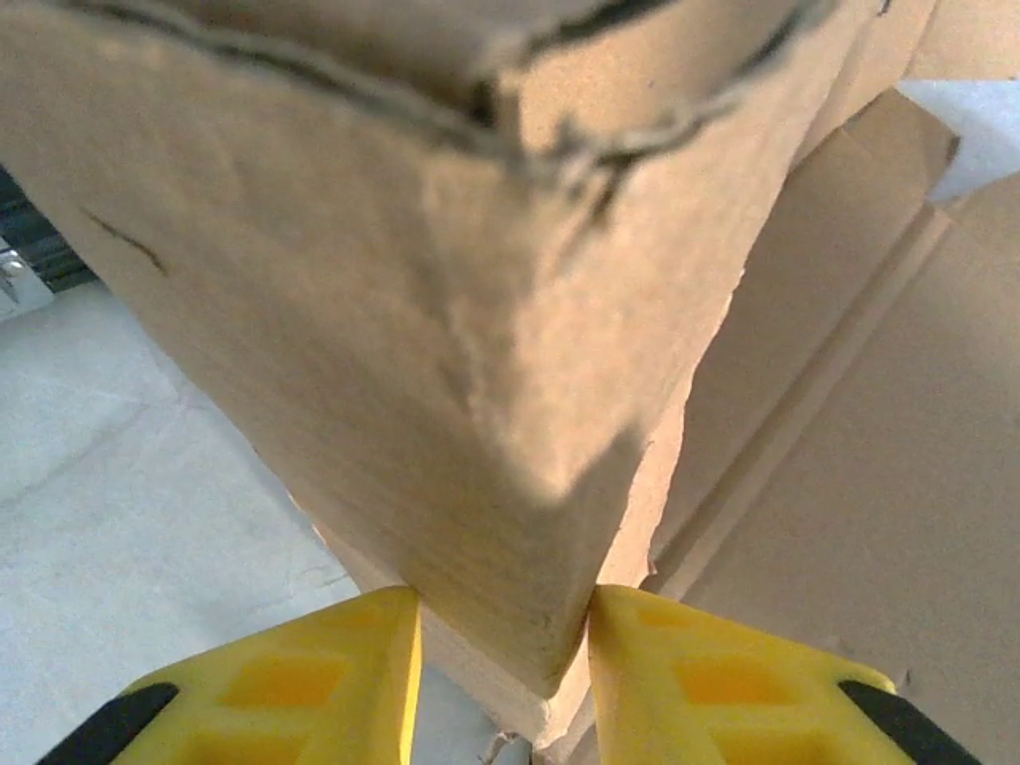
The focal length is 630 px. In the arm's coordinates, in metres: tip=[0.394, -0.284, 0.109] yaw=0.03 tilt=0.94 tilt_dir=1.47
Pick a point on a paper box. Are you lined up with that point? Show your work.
Paper box: at (478, 399)
Where the gripper would land if lowered vertically: (506, 621)
Error right in the image ≈ -0.012 m
Error up in the image ≈ 0.011 m
Image right, in the arm's axes = (cos(yaw), sin(yaw)) = (cos(0.03), sin(0.03)) = (1.000, 0.030)
Image up, in the arm's axes = (-sin(yaw), cos(yaw)) = (-0.030, 1.000)
Move = error right × image right + error up × image up = -0.012 × (1.000, 0.030) + 0.011 × (-0.030, 1.000) = (-0.012, 0.011) m
Target = tip + move = (0.394, -0.284) + (-0.012, 0.011) = (0.382, -0.273) m
Distance to move = √((-0.012)² + 0.011²) = 0.016 m
Lined up (within 0.02 m)? 0.016 < 0.02, so yes
